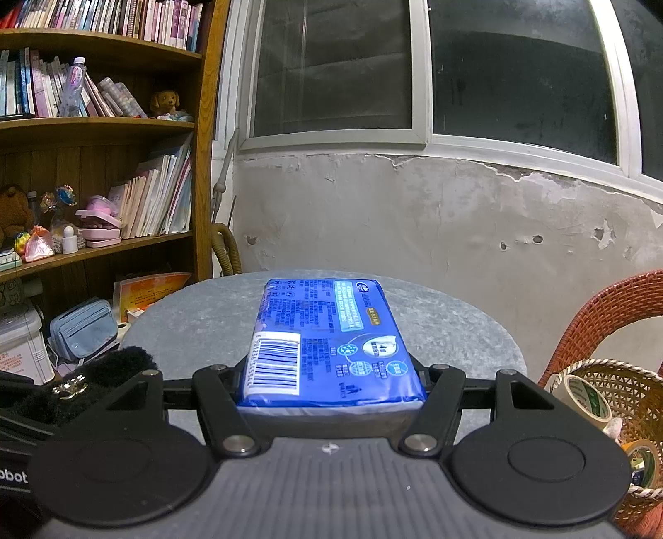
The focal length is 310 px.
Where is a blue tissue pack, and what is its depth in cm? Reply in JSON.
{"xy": [327, 348], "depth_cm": 10.9}
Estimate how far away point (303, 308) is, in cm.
13.1
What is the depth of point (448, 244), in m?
0.945
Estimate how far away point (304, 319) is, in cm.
12.3
